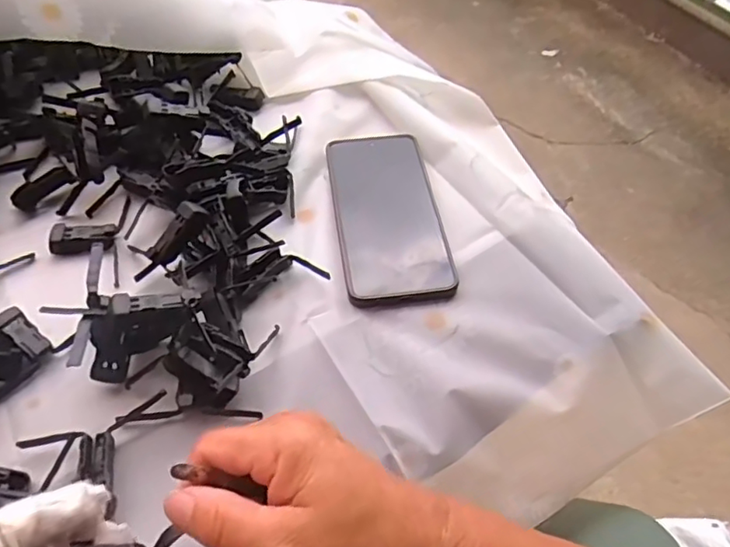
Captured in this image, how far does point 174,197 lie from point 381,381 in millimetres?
215

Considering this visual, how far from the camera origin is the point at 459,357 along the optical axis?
0.370 meters

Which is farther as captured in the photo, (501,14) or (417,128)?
(501,14)

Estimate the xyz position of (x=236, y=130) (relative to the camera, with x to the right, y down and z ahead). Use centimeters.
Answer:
(-10.6, -11.8, 47.5)

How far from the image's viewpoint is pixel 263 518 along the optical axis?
0.230 m

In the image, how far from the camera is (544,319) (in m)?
0.383

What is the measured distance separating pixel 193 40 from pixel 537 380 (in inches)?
15.67

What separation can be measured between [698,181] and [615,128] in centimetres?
22.9

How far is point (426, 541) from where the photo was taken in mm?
241

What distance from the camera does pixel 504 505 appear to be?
335mm

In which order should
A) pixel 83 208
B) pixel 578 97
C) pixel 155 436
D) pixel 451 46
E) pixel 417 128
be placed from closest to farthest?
pixel 155 436, pixel 83 208, pixel 417 128, pixel 578 97, pixel 451 46

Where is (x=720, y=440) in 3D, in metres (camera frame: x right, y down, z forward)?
(0.540, 0.255, 0.880)

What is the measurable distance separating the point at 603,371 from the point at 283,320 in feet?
0.680

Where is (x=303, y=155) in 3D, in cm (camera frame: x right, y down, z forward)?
(-5.2, -10.0, 48.4)

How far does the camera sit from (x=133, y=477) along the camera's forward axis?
12.65 inches

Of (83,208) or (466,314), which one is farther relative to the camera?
(83,208)

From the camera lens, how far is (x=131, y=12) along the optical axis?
0.465 meters

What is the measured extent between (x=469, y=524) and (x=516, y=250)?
21.9 centimetres

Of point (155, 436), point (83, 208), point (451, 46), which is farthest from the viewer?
point (451, 46)

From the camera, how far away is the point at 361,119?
51.4 cm

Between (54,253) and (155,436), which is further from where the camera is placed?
(54,253)

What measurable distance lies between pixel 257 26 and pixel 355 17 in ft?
0.347

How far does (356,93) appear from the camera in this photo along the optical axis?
0.530 m
